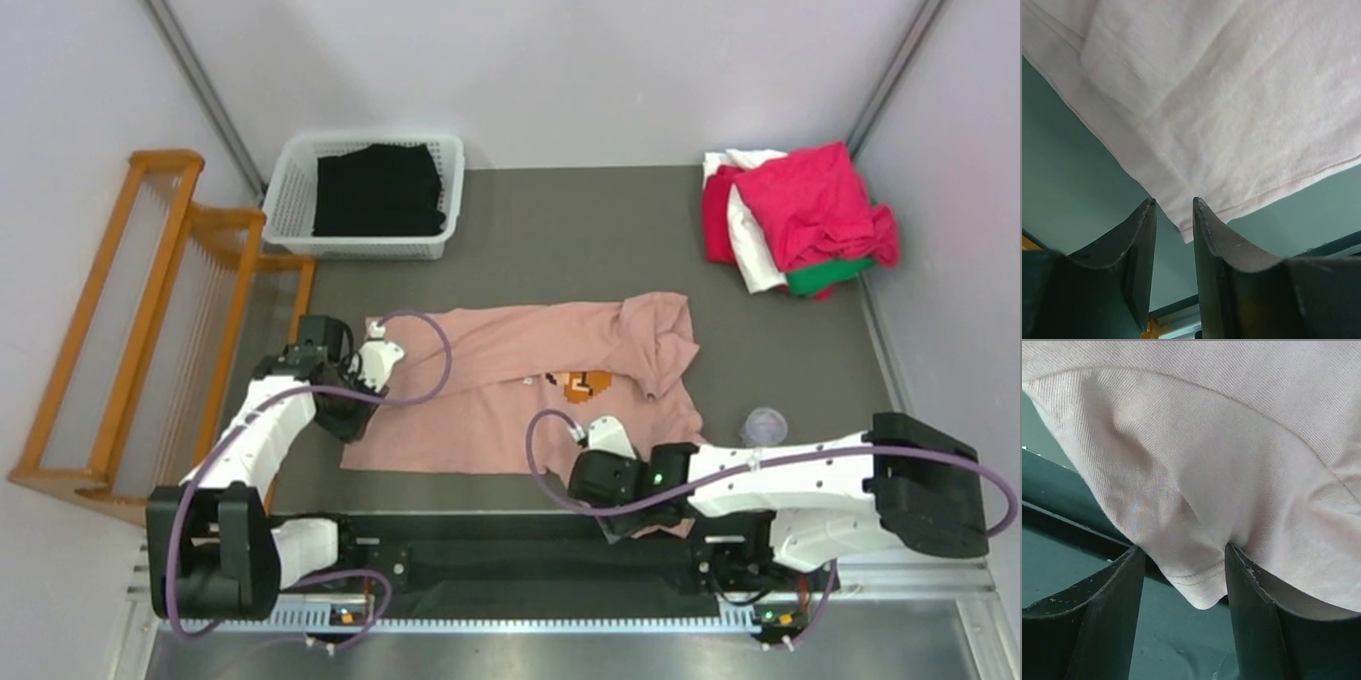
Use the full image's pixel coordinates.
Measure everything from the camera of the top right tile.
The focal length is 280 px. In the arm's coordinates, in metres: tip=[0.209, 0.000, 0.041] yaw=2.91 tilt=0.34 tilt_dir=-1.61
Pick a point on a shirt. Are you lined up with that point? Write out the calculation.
Shirt: pixel (1239, 106)
Where the gripper would land: (1177, 176)
Gap right in the picture: about 0.033 m
Gap up in the picture: about 0.046 m
Picture right, in the arm's axes = (cos(yaw), sin(yaw)) = (cos(2.91), sin(2.91)) = (-0.973, 0.230)
Picture up, in the arm's axes = (-sin(yaw), cos(yaw)) = (-0.230, -0.973)
Move = gap right * picture right + gap up * picture up = 0.033 * (-0.973, 0.230) + 0.046 * (-0.230, -0.973) = (-0.043, -0.037) m
New position = tip + move = (0.209, 0.000) + (-0.043, -0.037) = (0.166, -0.037) m
Distance to move = sqrt((-0.043)^2 + (-0.037)^2) = 0.057 m
Lined up (within 0.02 m)? 0.057 >= 0.02, so no
